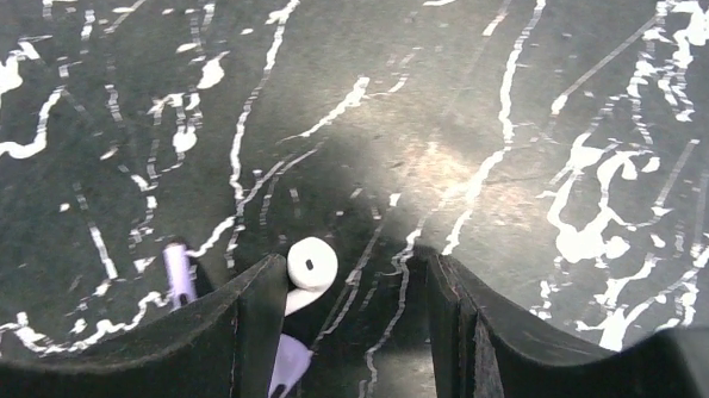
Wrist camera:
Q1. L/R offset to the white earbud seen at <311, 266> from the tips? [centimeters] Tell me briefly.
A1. Around 1.4 centimeters left.

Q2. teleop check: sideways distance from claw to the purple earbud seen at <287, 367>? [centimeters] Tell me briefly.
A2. 2.2 centimeters left.

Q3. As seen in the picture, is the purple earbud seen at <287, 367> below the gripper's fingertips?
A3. Yes.

